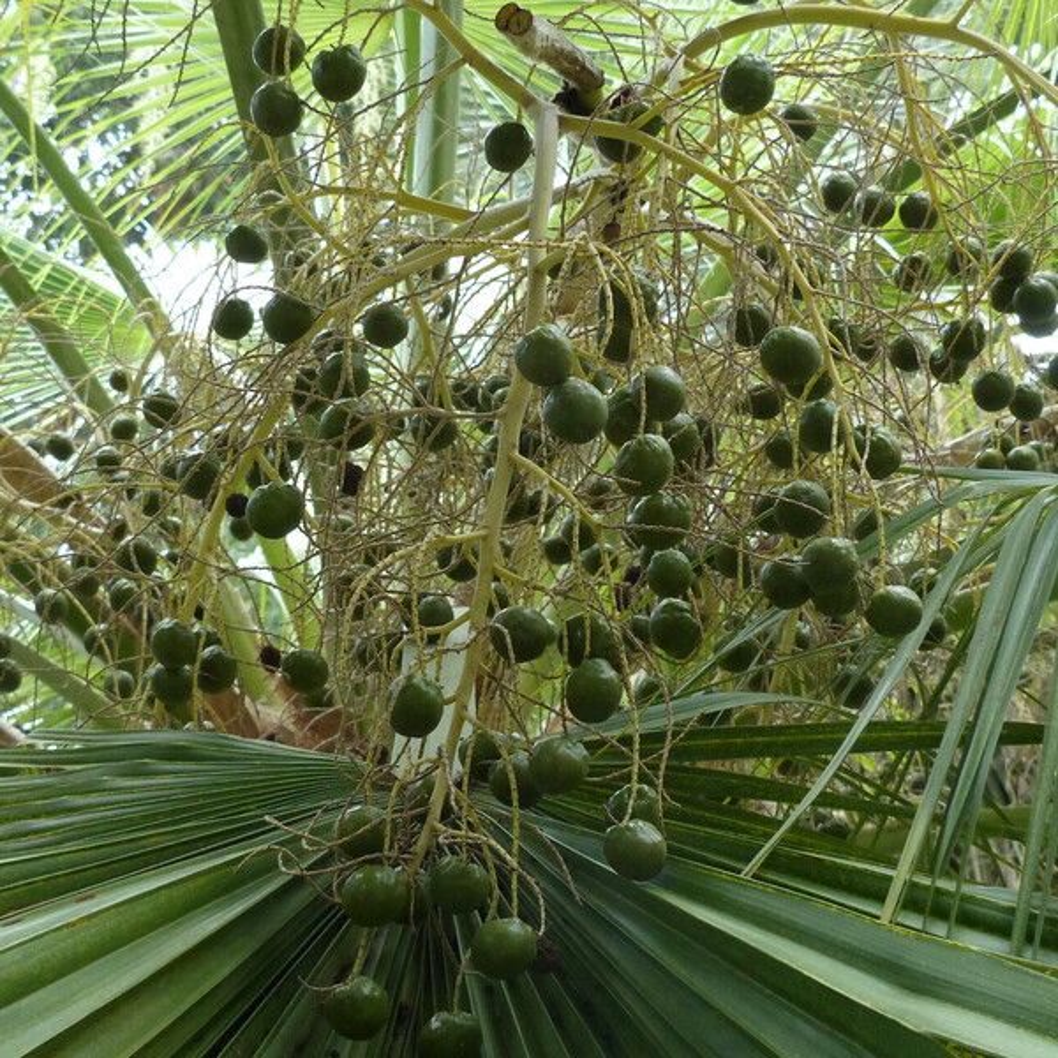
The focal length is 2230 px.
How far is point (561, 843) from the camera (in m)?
1.28
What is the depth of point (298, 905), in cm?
118.0
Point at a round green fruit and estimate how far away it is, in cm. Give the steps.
Position in the image: (503, 947)
Opposite edges: (471, 960), (535, 937)
Size in the image = √((535 − 471)² + (960 − 937)²) = 68 px
True size ≈ 3.3 cm
Depth = focal length × true size / size in the image = 2230 × 3.3 / 68 = 108.2 cm
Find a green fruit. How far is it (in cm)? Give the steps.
Position in the image: (357, 1009)
Opposite edges: (325, 1016), (388, 1000)
Size in the image = √((388 − 325)² + (1016 − 1000)²) = 65 px
True size ≈ 3.1 cm
Depth = focal length × true size / size in the image = 2230 × 3.1 / 65 = 106.4 cm
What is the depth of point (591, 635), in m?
1.28
